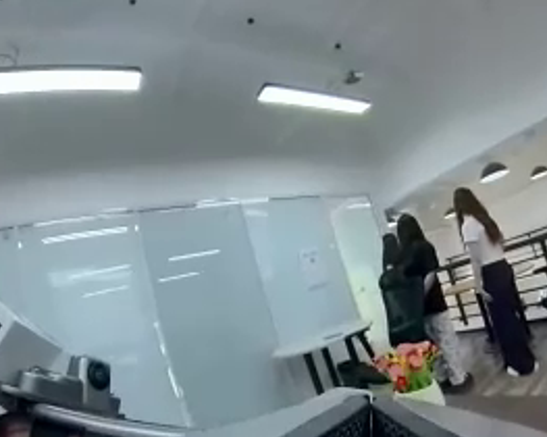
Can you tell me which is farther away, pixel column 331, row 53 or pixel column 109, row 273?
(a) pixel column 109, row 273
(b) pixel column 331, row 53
b
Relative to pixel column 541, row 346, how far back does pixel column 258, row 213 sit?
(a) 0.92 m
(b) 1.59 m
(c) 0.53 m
b
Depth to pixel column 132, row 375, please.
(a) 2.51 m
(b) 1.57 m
a
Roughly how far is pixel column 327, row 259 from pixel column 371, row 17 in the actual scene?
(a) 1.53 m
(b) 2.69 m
b
